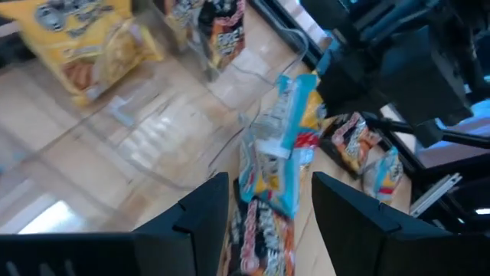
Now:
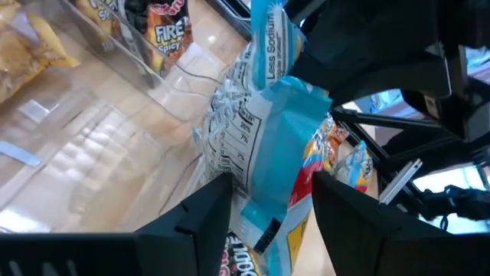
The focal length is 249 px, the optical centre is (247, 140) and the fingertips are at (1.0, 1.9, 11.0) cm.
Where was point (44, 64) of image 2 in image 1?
[142, 58]
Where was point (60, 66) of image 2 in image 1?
[150, 59]
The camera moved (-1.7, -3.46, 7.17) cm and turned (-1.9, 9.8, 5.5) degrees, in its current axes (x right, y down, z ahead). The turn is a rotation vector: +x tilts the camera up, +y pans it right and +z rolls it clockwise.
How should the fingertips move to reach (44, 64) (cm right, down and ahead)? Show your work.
Match in image 1: (142, 58)
Lens distortion: small
Corrected for the turn = (142, 58) rotated by (1.9, -9.8, -5.5) degrees = (77, 54)
Disparity in x = 77 - 44 = 33 px
Pixels from centre = 77 - 247 = -170 px
Depth = (focal length * move right - pixels from centre * move ahead) / disparity = (249 * (-1.7) - (-170) * 7.17) / 33 = (-423.3 - (-1218.9)) / 33 = 795.6 / 33 = 24.1 cm
Right of the camera ~ -19.9 cm
Down from the camera ~ -7.4 cm
Offset = (right, down, depth) - fingertips = (-19.9, -7.4, 24.1) - (1.0, 1.9, 11.0) = (-20.9, -9.3, 13.1) cm
Between the fingers? no
